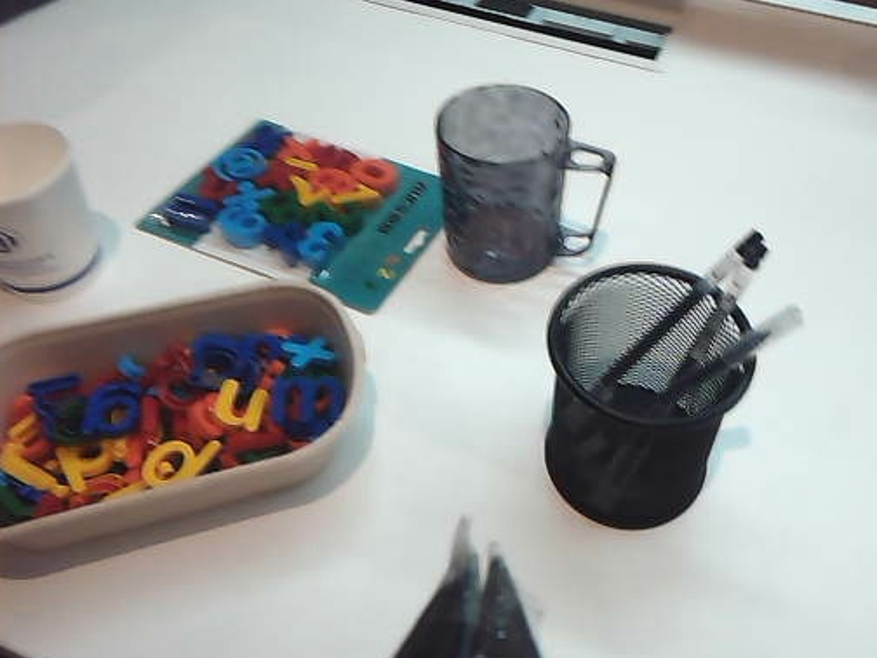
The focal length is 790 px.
lateral move to align with the paper cup near x=42, y=239 ... left 27.4 cm
the paper cup near x=42, y=239 camera range ... 43.0 cm
